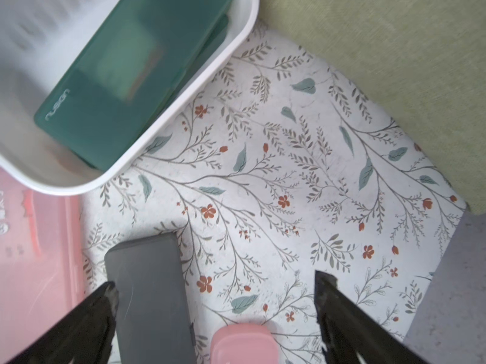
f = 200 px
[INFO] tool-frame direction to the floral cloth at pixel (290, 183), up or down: down
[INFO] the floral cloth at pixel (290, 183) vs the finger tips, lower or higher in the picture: higher
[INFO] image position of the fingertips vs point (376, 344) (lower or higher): higher
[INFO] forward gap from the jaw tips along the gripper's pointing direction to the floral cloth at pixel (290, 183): 156 mm
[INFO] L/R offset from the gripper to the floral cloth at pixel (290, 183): 88 mm to the right
